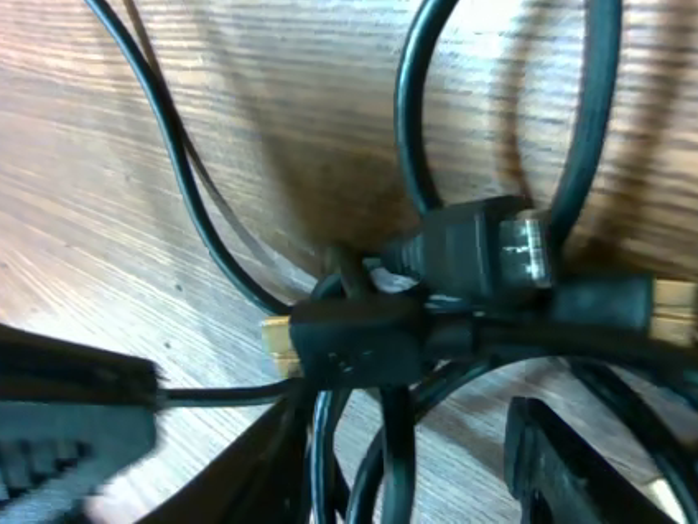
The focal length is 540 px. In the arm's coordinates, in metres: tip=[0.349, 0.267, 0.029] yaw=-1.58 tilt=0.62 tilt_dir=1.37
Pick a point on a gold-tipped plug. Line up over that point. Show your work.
Gold-tipped plug: at (674, 320)
Going straight down, the gripper lands at: (413, 422)
Gap right in the picture ~ 0.037 m
Gap up in the picture ~ 0.023 m
Picture right, in the arm's axes = (cos(yaw), sin(yaw)) = (cos(-1.58), sin(-1.58)) = (-0.009, -1.000)
Picture up, in the arm's axes = (-sin(yaw), cos(yaw)) = (1.000, -0.009)
Move = gap right * picture right + gap up * picture up = 0.037 * (-0.009, -1.000) + 0.023 * (1.000, -0.009) = (0.023, -0.037) m
New position = tip + move = (0.349, 0.267) + (0.023, -0.037) = (0.372, 0.230) m
Distance to move = sqrt(0.023**2 + (-0.037)**2) = 0.044 m
Lined up to begin with (within 0.02 m)? 0.044 >= 0.02, so no
